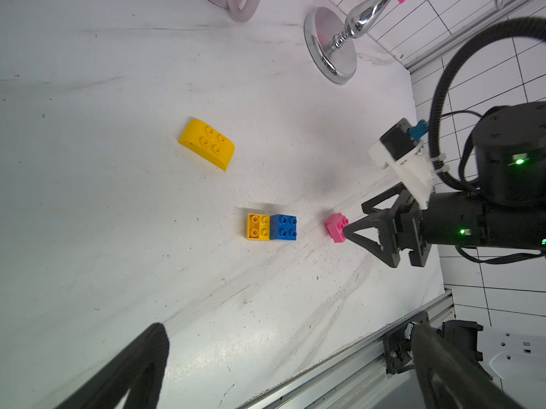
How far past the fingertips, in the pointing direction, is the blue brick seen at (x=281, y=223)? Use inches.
around 7.8 inches
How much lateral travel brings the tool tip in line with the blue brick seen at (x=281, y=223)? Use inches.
0.5 inches left
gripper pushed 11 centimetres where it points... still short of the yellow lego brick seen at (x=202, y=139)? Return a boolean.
true
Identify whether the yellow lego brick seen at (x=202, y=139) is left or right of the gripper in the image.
left
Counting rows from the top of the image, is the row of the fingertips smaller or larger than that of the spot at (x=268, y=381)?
smaller
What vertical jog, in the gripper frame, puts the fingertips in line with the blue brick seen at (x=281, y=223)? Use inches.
2.7 inches down
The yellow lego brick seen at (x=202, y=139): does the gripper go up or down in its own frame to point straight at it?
up
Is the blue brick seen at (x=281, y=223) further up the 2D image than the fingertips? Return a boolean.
true
